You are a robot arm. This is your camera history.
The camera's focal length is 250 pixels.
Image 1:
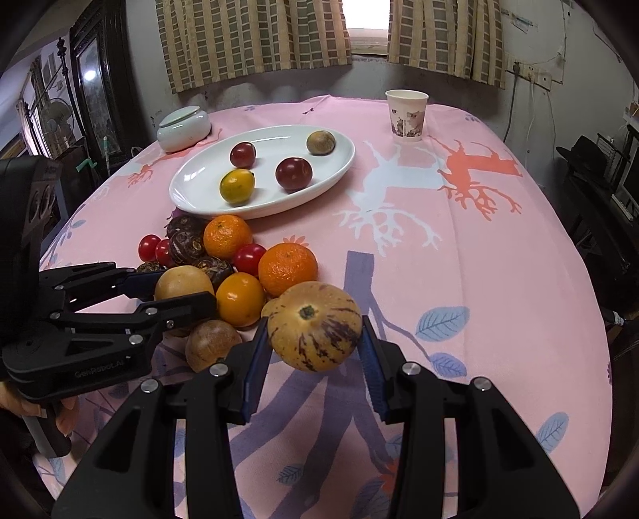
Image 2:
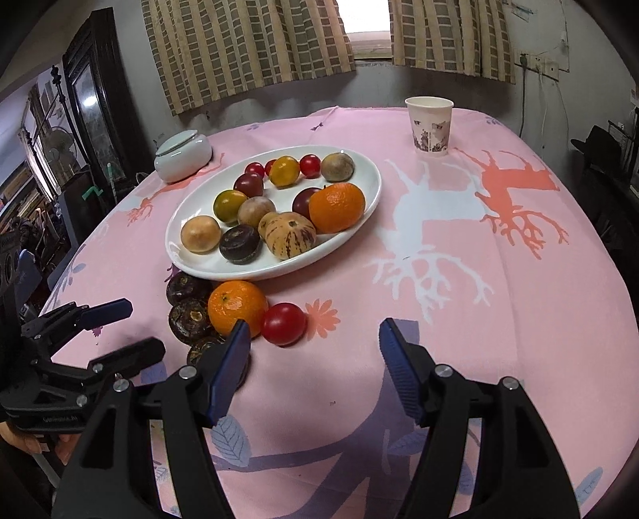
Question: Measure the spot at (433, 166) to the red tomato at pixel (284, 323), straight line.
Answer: Approximately 28.1cm.

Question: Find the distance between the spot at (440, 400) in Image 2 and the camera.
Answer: Approximately 6.3cm.

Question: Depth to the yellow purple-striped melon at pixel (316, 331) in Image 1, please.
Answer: Approximately 9.3cm.

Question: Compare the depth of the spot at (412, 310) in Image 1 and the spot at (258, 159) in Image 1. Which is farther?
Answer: The spot at (258, 159) in Image 1.

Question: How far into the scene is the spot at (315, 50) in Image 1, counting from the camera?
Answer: Approximately 68.1cm.

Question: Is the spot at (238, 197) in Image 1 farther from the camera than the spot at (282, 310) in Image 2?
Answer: Yes.

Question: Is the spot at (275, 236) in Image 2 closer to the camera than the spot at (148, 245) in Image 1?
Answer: Yes.

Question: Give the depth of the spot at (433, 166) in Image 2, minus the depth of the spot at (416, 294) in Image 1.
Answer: 11.1cm.

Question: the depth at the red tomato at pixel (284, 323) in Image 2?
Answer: Approximately 16.0cm.

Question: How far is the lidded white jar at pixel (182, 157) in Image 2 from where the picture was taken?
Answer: Approximately 42.2cm.

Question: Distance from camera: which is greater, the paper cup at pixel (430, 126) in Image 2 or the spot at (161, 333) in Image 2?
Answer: The paper cup at pixel (430, 126) in Image 2.

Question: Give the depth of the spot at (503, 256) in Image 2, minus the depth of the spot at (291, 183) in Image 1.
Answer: -8.8cm.

